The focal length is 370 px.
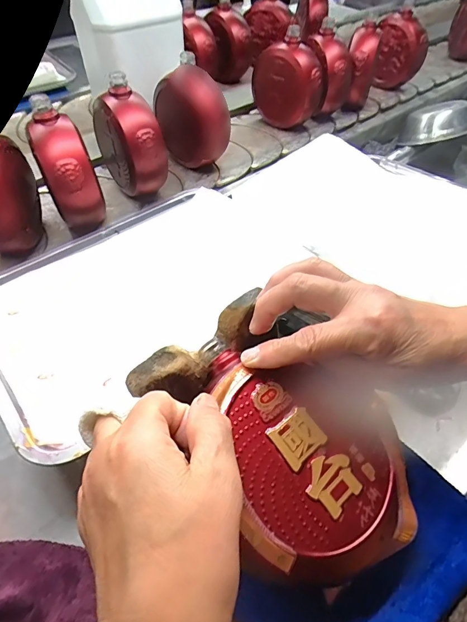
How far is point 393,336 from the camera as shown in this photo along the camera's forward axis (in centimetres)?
20.9

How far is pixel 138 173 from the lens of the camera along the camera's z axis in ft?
1.717

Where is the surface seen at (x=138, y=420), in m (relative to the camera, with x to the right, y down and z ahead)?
(-0.045, 0.052, 0.175)

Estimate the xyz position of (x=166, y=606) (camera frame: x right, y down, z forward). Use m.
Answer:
(-0.023, 0.102, 0.128)

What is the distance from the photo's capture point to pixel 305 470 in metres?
0.216

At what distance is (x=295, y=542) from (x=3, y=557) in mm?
243

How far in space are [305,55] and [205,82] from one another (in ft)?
0.767

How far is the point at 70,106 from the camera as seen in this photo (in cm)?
82.0

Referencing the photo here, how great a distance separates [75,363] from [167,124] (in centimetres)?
46.0

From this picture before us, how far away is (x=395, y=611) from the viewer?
0.217 meters

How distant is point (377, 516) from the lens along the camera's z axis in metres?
0.215

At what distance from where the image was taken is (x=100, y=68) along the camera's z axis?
0.574 meters

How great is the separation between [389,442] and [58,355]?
0.294 meters

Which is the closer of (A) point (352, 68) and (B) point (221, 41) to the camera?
(A) point (352, 68)

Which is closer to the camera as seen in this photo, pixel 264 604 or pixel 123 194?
pixel 264 604

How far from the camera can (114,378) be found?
1.092 ft

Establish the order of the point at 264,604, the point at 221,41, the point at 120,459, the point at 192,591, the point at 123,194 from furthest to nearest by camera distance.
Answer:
the point at 221,41 > the point at 123,194 > the point at 264,604 > the point at 120,459 > the point at 192,591

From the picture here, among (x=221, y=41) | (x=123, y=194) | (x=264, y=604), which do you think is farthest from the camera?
(x=221, y=41)

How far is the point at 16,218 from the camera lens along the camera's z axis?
1.452 ft

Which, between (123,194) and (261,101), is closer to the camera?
(123,194)

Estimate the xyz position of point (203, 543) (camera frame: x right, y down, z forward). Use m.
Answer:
(-0.012, 0.088, 0.140)

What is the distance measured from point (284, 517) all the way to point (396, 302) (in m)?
0.138

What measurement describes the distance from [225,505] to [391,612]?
5.98 inches
